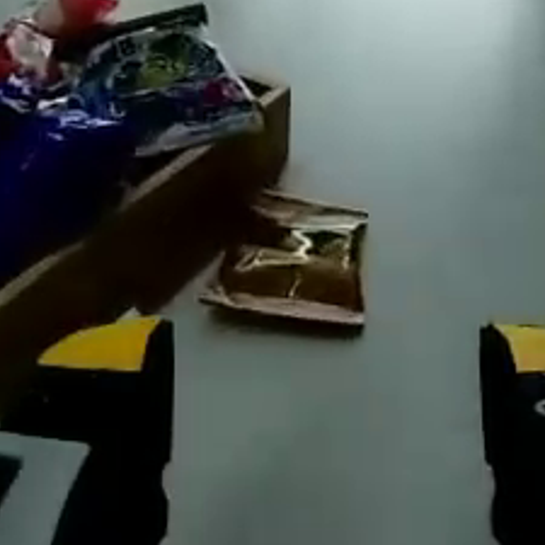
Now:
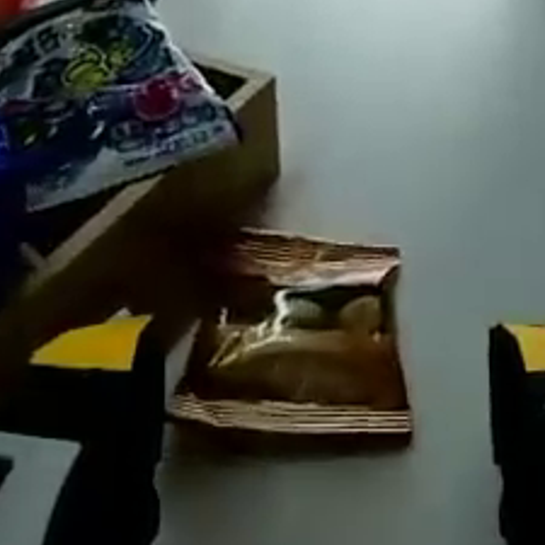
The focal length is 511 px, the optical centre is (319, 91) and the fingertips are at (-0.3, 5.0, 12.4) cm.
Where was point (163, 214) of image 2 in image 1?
[210, 170]
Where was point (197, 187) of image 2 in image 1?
[231, 160]
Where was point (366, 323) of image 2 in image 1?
[339, 255]
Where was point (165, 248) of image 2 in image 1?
[206, 200]
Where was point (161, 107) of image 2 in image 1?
[214, 99]
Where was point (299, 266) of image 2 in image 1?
[297, 216]
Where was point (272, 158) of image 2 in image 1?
[283, 146]
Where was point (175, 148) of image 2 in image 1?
[223, 127]
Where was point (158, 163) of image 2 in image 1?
[212, 135]
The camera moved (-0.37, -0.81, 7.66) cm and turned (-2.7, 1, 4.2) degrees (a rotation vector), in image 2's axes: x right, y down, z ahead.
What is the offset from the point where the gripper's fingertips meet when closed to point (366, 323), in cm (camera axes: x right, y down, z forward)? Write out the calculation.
In image 1: (339, 255)
Lens distortion: too large to triangulate
Depth: about 13.7 cm
Right of the camera: about 1.4 cm
Down from the camera: about 6.7 cm
Offset = (right, down, depth) - fingertips = (1.4, 6.7, 13.7) - (-0.3, 5.0, 12.4) = (1.7, 1.7, 1.3) cm
If I closed now, would that point be between the fingertips? maybe
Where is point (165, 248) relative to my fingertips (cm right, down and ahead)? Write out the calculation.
In image 1: (206, 200)
Lens distortion: too large to triangulate
Depth: about 14.2 cm
Right of the camera: about -4.6 cm
Down from the camera: about 4.7 cm
Offset = (right, down, depth) - fingertips = (-4.6, 4.7, 14.2) - (-0.3, 5.0, 12.4) = (-4.3, -0.3, 1.8) cm
If I closed now, would that point be between the fingertips? no
